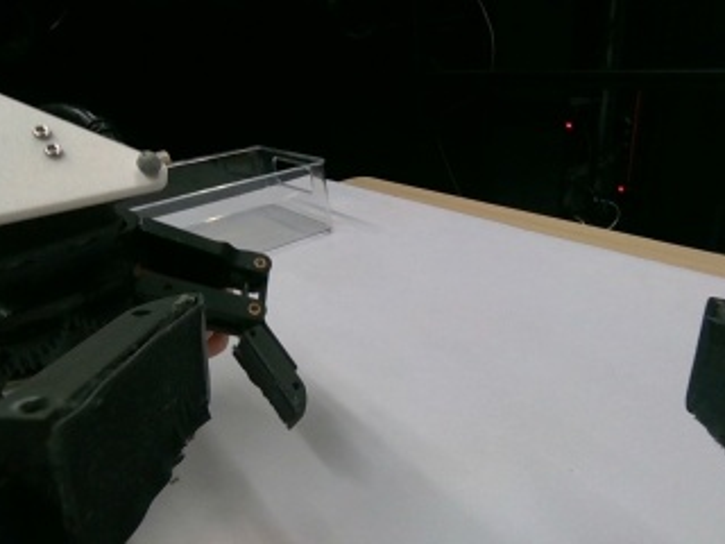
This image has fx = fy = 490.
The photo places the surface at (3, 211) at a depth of 138 mm.
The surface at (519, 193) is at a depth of 1639 mm.
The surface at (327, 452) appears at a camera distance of 252 mm.
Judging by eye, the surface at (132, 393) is 69 mm from the camera.
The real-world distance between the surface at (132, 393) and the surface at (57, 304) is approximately 131 mm.
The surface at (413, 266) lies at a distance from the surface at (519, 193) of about 1317 mm.
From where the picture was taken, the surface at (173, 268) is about 211 mm away.
